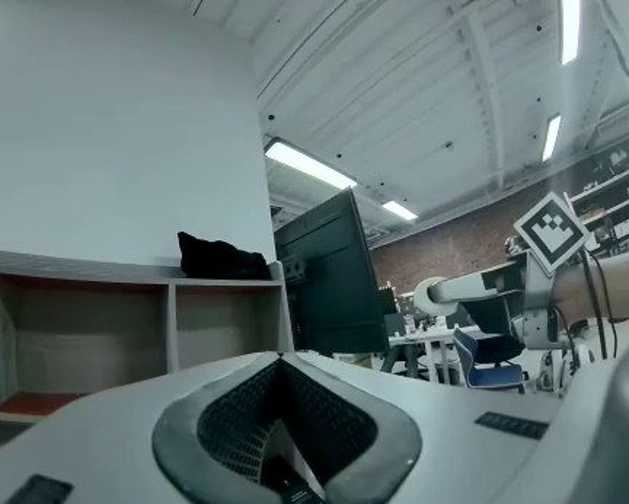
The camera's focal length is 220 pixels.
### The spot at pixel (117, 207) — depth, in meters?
Approx. 0.374 m.

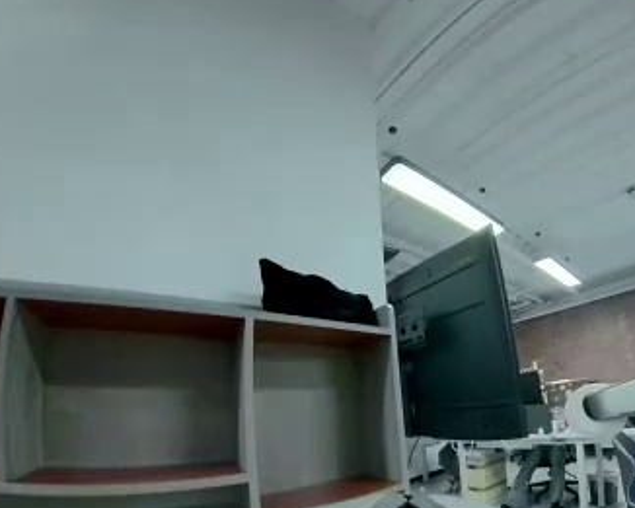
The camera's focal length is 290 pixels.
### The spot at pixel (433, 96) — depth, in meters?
Approx. 1.743 m.

